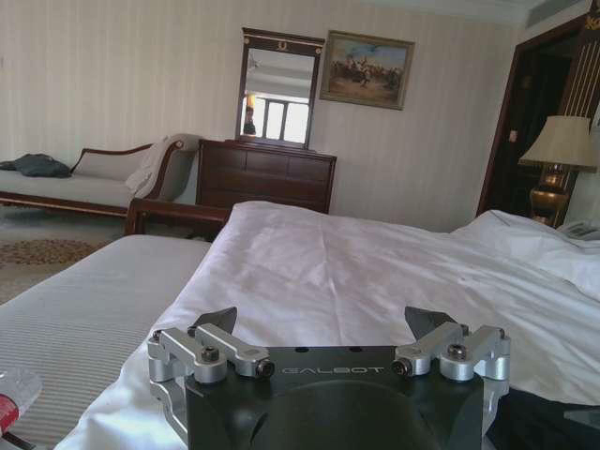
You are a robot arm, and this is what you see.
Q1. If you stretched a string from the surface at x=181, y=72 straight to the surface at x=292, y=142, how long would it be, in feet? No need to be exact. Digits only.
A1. 4

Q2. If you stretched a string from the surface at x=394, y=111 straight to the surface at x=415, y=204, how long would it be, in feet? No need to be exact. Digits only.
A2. 3

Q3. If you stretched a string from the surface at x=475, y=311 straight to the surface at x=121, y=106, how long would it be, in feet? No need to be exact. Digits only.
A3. 12

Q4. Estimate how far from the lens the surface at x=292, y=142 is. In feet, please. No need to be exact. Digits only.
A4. 11

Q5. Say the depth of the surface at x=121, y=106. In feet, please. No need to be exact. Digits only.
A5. 11

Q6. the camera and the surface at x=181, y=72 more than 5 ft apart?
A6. yes

